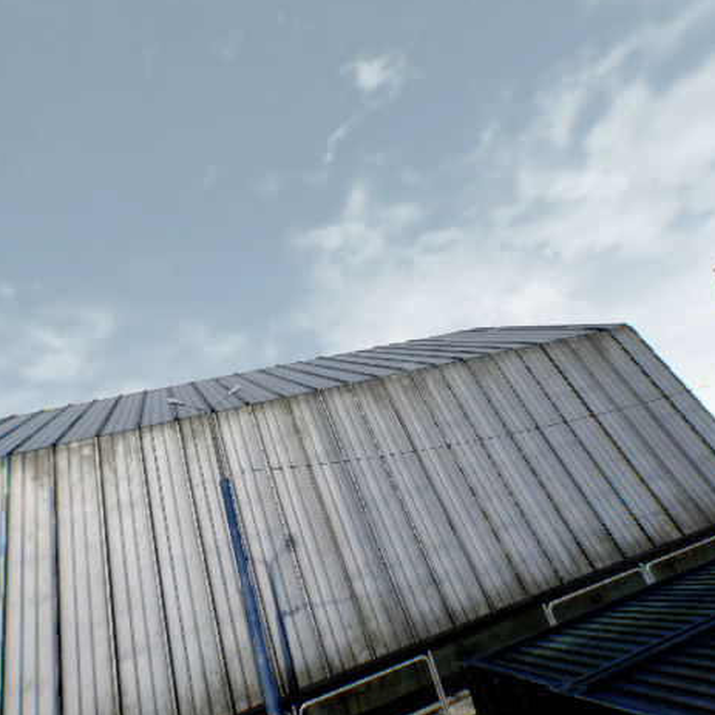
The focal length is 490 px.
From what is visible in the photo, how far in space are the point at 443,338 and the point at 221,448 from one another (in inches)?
802

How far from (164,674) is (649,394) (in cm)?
2300

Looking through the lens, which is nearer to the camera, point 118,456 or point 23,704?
point 23,704

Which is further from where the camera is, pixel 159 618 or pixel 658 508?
pixel 658 508

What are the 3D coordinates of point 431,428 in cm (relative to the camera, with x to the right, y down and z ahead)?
(296, 296, 2075)

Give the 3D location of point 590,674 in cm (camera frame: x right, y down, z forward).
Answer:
(288, 397, 652)

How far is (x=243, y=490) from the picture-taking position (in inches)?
687

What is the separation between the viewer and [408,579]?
55.2 ft

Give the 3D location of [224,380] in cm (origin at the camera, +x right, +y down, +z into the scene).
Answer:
(-812, 146, 2932)

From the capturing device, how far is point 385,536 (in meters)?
17.6

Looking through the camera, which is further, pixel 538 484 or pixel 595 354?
pixel 595 354

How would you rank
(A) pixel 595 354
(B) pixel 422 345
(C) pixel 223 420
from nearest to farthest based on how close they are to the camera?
(C) pixel 223 420, (A) pixel 595 354, (B) pixel 422 345

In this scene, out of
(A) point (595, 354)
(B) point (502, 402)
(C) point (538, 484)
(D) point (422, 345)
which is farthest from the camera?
(D) point (422, 345)

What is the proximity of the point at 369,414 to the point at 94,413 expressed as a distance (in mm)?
13943

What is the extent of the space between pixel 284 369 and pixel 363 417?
36.8ft

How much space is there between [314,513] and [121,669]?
727 centimetres

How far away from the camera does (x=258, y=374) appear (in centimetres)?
2990

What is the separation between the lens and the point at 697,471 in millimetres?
22165

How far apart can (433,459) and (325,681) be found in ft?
28.2

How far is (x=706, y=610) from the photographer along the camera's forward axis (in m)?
7.99

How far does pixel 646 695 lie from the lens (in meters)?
5.80

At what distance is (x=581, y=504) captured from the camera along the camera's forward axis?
20027mm

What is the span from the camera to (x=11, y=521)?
15167 mm
